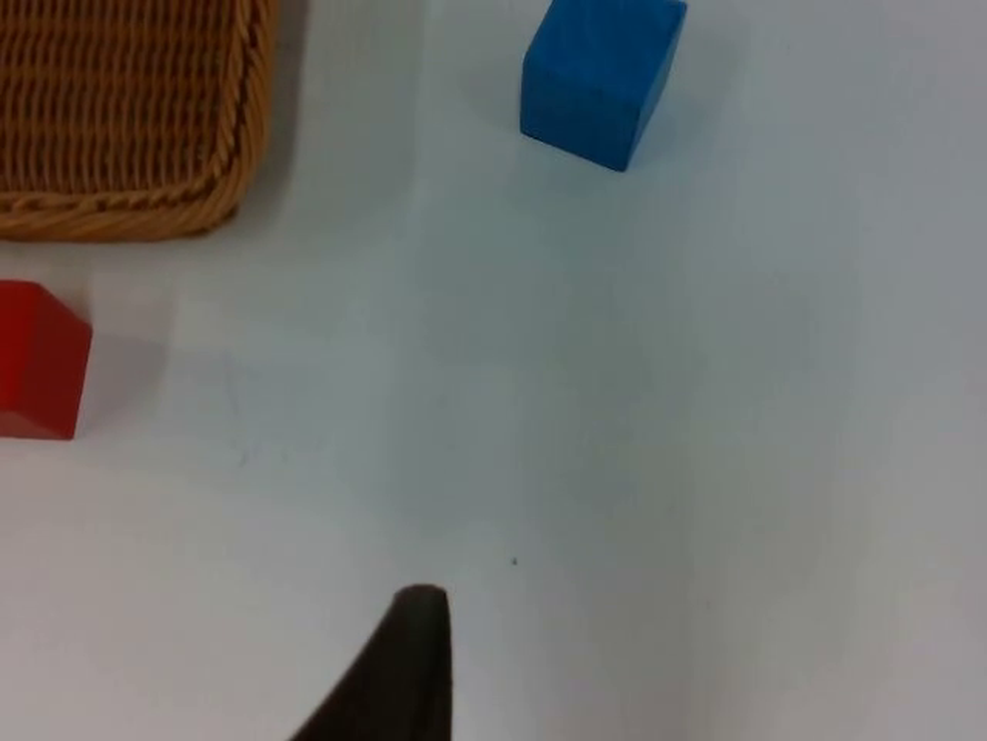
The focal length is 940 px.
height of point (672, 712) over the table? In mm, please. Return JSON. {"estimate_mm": 0}
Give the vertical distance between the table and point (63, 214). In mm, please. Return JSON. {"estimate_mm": 67}
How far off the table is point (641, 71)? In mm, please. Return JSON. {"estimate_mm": 52}
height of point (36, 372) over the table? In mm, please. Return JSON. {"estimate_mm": 39}
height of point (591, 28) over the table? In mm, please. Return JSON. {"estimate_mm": 52}
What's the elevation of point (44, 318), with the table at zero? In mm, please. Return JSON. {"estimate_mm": 41}
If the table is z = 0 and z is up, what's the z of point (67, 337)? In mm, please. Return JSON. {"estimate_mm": 21}
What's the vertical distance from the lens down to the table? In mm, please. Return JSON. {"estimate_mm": 359}
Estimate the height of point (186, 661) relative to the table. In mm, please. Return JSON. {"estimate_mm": 0}
